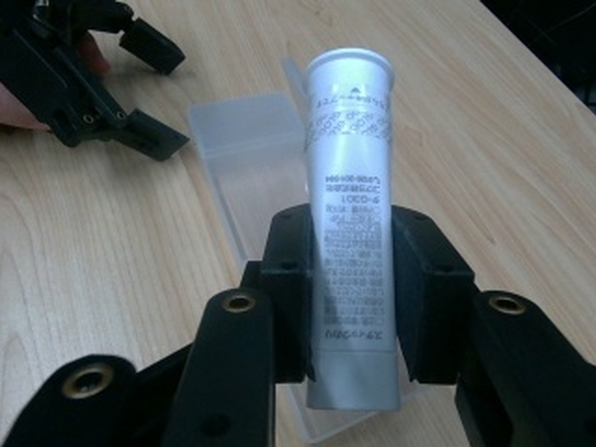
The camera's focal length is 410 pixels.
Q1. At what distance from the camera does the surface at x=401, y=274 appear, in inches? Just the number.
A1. 3.5

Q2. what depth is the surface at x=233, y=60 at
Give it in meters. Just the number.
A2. 0.338

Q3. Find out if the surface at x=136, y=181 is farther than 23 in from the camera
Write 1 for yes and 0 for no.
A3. 0

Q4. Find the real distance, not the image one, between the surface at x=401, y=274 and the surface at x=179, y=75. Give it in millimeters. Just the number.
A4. 288

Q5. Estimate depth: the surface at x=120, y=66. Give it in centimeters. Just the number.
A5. 31.5

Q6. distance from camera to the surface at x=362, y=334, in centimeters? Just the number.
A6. 8.7

